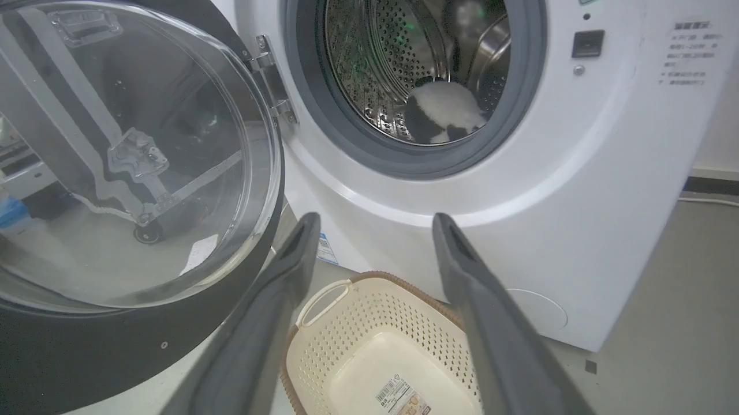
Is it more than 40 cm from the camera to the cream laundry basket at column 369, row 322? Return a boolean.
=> True
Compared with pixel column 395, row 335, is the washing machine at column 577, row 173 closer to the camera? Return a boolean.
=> True
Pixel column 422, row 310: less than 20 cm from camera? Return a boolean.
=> False
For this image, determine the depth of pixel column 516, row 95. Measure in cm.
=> Roughly 29.2 cm from the viewpoint.
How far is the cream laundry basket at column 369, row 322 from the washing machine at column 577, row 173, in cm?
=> It comes to 44.3 cm.
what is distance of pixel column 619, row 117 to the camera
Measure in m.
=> The camera is 0.241 m from pixel column 619, row 117.
